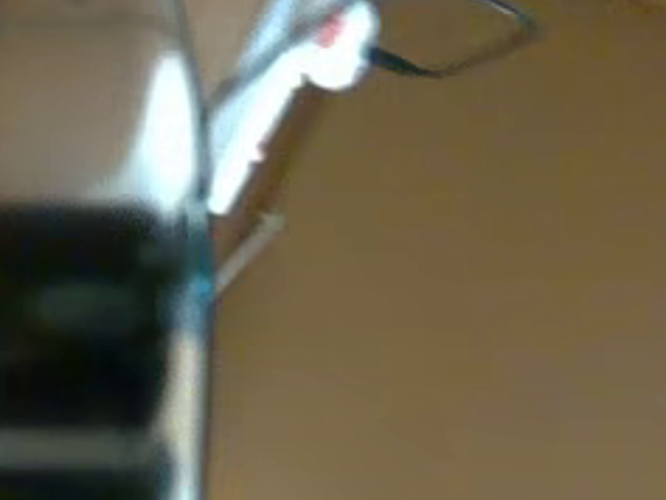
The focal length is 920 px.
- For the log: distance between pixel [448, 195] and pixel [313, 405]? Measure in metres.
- about 0.244 m
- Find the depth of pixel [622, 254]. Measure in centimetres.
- about 93.4 cm
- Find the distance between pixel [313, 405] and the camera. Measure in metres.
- about 0.910 m
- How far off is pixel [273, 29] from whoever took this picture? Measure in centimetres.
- about 56.6 cm
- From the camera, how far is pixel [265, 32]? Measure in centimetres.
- about 56.4 cm
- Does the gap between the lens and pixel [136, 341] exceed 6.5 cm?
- no
